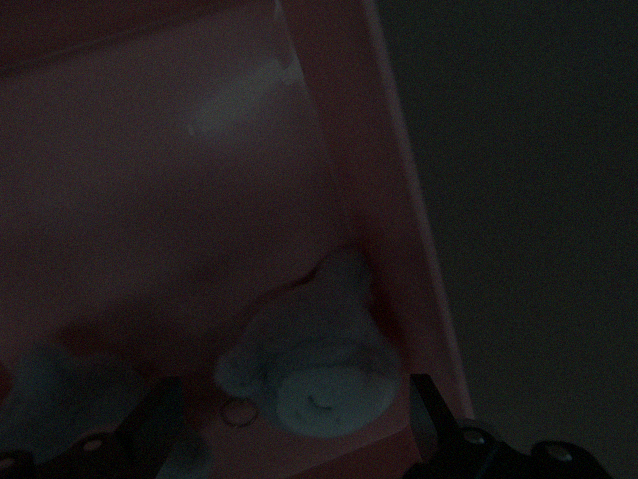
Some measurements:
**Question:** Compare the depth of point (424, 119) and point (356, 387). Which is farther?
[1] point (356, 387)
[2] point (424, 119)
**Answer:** 2

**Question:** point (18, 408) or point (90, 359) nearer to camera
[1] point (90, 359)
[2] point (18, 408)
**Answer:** 2

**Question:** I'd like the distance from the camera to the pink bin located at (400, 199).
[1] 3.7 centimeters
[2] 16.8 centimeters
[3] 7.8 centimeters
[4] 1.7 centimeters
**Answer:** 2

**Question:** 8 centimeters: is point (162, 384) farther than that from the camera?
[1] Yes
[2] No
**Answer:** 1

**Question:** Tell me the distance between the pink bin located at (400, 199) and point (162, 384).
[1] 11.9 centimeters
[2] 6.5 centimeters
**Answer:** 1

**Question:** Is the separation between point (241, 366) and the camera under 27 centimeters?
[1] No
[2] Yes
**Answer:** 2

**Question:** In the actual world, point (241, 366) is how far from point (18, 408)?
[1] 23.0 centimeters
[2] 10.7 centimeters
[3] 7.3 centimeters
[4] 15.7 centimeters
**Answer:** 2

